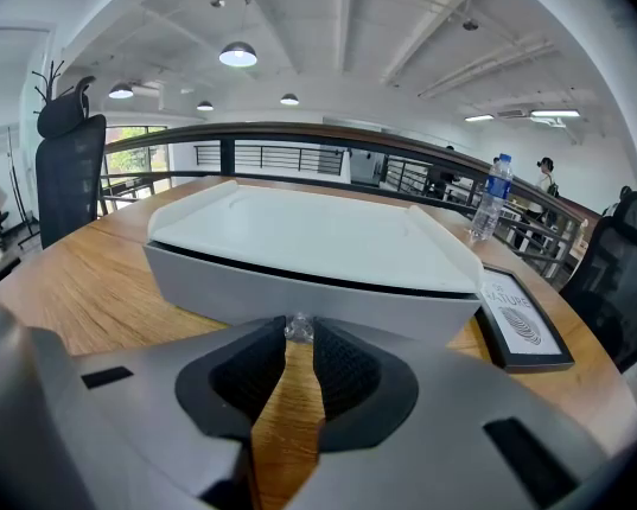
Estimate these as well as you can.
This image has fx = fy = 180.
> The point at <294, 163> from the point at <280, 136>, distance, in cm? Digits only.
522.7
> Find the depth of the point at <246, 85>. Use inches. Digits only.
147.2
